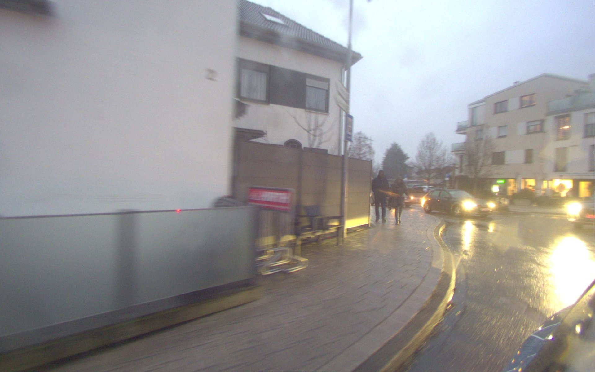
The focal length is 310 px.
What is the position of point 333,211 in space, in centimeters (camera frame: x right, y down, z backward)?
(101, 71, -770)

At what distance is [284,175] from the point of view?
616cm

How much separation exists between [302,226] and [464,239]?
5120 millimetres

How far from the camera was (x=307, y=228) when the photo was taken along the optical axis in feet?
22.3

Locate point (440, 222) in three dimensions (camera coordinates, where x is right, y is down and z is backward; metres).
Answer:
(5.50, 1.43, -11.49)

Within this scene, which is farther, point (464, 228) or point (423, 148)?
point (423, 148)

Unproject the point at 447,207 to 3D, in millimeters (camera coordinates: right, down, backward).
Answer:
(8451, 1322, -16901)

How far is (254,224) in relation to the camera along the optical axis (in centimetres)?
549

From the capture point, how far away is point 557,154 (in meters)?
32.5

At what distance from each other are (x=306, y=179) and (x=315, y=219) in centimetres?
113

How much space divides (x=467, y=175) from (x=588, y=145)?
10721 mm

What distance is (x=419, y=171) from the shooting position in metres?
40.8

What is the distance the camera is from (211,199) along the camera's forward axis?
194 inches

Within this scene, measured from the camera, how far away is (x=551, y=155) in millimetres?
33061

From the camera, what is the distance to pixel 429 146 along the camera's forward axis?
41.0 metres

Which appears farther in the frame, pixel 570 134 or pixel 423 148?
pixel 423 148

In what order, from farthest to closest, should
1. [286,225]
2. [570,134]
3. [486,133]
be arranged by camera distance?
[486,133]
[570,134]
[286,225]

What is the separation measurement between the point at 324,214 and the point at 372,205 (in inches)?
105

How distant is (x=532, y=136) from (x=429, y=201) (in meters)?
25.3

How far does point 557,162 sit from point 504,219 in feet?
83.6

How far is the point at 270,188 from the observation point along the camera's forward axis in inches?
191

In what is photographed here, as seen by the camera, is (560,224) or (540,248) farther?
(560,224)

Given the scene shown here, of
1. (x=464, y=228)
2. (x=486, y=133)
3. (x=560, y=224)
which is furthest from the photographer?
(x=486, y=133)
